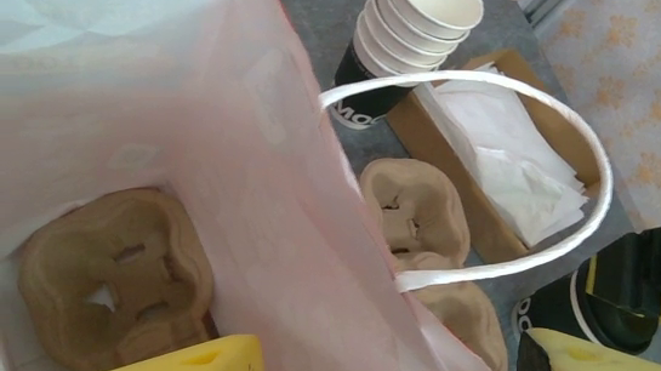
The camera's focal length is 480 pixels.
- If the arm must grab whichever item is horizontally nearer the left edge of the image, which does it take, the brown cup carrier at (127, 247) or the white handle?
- the brown cup carrier
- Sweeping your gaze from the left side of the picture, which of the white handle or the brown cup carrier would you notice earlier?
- the brown cup carrier
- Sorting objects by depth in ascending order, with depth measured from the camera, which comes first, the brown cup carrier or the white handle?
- the white handle
